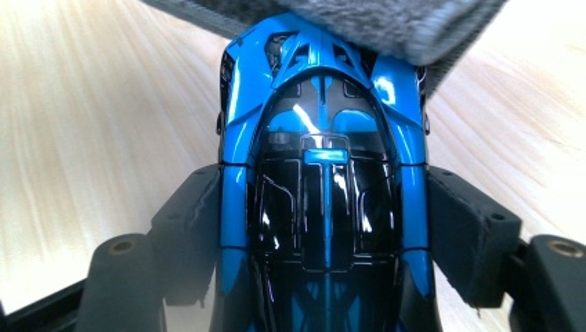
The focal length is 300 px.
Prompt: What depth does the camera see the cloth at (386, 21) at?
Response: about 84 mm

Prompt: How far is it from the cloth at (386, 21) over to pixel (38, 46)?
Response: about 331 mm

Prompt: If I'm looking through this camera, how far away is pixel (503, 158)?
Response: about 200 mm

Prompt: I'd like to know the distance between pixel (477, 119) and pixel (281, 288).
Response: about 203 mm

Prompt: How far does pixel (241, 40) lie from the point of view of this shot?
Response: about 89 mm

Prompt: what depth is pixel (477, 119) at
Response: about 214 mm

